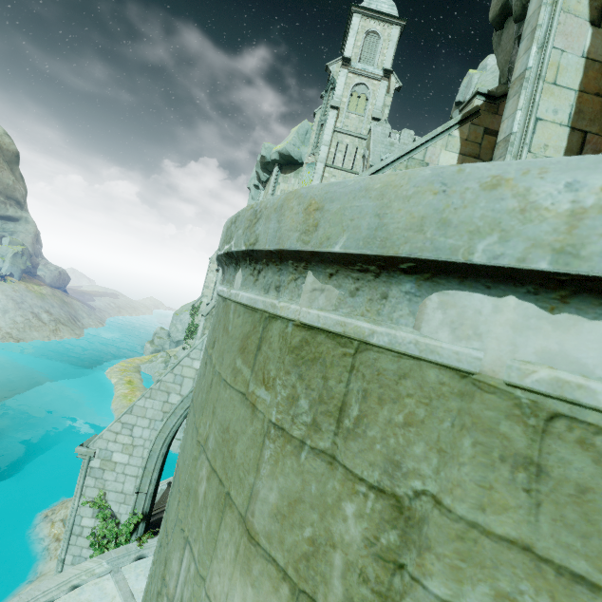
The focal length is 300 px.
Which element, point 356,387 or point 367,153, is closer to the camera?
point 356,387

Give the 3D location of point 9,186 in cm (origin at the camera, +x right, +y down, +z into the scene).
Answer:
(-4817, -1895, 5018)

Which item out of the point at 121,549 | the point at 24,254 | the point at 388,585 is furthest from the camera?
the point at 24,254

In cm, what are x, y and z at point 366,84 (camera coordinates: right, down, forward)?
(642, -2097, 2950)

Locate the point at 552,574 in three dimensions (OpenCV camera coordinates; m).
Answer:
(0.51, 0.56, 0.62)

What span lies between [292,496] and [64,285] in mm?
67876

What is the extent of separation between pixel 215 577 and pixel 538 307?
1.53m

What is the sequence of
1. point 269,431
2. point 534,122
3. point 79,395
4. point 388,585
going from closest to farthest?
point 388,585, point 269,431, point 534,122, point 79,395

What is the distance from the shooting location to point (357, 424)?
3.00 feet

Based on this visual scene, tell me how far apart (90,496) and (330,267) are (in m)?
12.0

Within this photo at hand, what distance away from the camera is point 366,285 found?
967 millimetres

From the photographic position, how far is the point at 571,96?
5.64 metres

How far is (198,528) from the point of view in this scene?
4.72 ft

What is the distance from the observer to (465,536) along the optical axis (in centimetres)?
70

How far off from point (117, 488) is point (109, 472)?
1.78 ft

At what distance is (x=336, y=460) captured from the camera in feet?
3.12

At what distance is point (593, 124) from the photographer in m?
5.67

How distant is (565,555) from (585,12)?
29.8 feet

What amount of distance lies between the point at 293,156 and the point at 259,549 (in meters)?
37.1

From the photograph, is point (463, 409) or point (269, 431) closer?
point (463, 409)

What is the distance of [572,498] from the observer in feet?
2.05

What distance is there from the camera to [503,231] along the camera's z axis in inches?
27.4

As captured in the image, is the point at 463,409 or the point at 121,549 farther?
the point at 121,549
